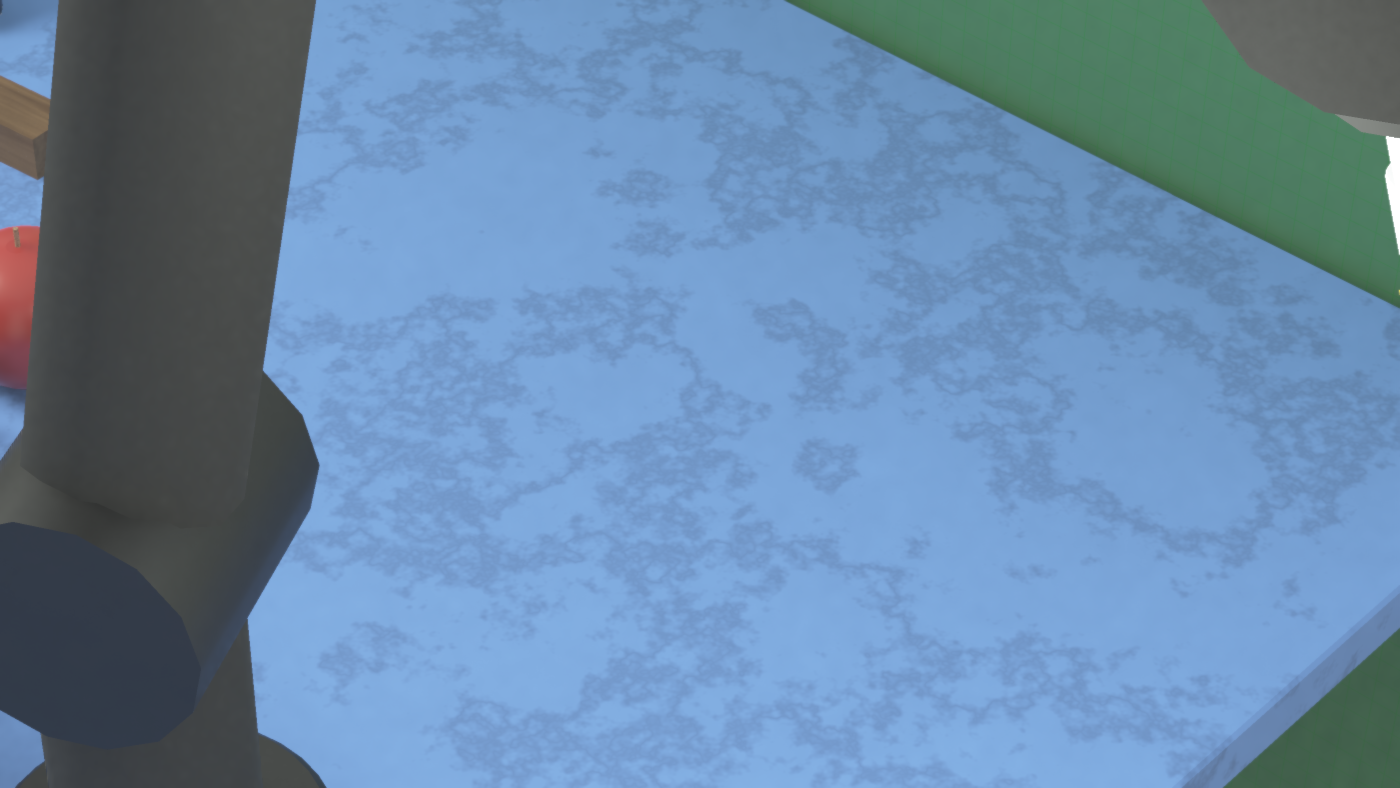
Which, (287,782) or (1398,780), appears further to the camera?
(1398,780)

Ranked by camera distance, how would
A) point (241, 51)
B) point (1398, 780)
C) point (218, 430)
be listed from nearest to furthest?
point (241, 51)
point (218, 430)
point (1398, 780)

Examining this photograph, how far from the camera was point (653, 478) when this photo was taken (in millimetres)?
1603

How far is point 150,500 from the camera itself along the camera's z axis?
120.9cm

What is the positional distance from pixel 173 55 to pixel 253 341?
0.141 metres

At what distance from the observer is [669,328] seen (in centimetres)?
169.0

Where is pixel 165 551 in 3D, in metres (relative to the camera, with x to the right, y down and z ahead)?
(-0.187, 0.055, 1.213)

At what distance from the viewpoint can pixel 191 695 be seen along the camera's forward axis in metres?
1.231

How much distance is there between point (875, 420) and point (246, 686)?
0.423 meters

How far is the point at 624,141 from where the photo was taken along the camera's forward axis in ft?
5.942

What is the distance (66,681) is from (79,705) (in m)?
0.012

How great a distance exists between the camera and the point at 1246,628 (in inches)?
60.28

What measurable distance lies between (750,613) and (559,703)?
0.331ft

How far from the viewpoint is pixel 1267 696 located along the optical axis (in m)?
1.498

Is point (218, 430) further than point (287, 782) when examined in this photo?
No

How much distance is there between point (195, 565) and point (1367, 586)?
0.582m

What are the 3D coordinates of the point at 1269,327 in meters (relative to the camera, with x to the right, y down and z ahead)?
(0.279, -0.033, 1.698)

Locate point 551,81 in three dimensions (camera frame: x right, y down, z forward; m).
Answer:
(-0.079, -0.167, 1.853)

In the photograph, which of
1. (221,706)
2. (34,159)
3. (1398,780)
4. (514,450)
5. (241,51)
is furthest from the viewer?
(1398,780)

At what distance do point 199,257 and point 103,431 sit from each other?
3.40 inches

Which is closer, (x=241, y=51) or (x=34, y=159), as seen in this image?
(x=241, y=51)

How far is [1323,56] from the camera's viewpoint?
918 mm

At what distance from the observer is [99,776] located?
1301 mm
